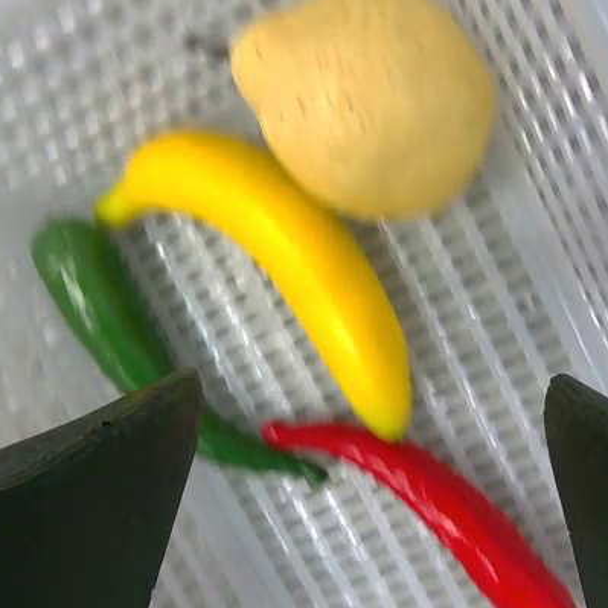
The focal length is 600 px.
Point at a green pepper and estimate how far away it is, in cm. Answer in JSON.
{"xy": [78, 262], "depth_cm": 24.4}
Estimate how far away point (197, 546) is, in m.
0.274
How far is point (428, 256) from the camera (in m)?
0.251
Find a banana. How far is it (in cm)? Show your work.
Location: (217, 179)
Endpoints: (137, 150), (407, 359)
Size in pixels = √((407 - 137)² + (359 - 150)²) = 341 px
Physical size ≈ 13.5 cm
Depth = focal length × physical size / size in pixels = 600 × 13.5 / 341 = 23.8 cm
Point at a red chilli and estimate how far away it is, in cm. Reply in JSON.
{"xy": [535, 605], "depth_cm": 23.6}
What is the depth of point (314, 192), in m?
0.205
